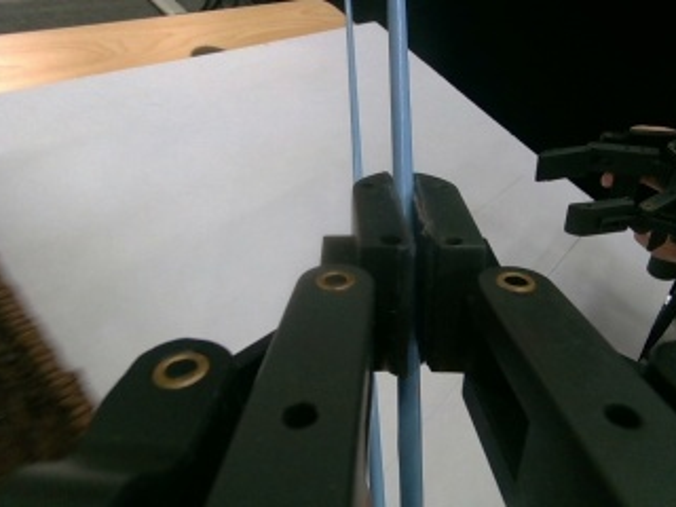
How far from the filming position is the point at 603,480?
0.144ft

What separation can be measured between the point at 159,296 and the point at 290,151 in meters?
0.19

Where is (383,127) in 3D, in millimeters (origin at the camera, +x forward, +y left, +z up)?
(488, -49, 134)

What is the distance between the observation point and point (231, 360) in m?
0.07

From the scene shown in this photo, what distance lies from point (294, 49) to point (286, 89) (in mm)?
82

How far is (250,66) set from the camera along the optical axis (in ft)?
1.58

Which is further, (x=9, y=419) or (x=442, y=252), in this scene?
(x=9, y=419)

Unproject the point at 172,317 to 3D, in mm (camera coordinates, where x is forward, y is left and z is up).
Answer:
(296, 104, -41)

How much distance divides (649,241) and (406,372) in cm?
31.2

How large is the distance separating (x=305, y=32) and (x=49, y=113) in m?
0.34

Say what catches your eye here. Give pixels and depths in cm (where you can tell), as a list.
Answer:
- table (560, 193): 51.5 cm
- blue wire (400, 104)

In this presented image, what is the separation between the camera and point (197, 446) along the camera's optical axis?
0.179 ft

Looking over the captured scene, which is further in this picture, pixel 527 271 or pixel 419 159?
pixel 419 159

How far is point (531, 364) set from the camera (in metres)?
0.06

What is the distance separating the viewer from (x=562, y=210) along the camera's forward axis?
49.8 cm

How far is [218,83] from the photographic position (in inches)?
17.65

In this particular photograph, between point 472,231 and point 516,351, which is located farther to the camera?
point 472,231

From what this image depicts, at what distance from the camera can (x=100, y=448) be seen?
53 millimetres
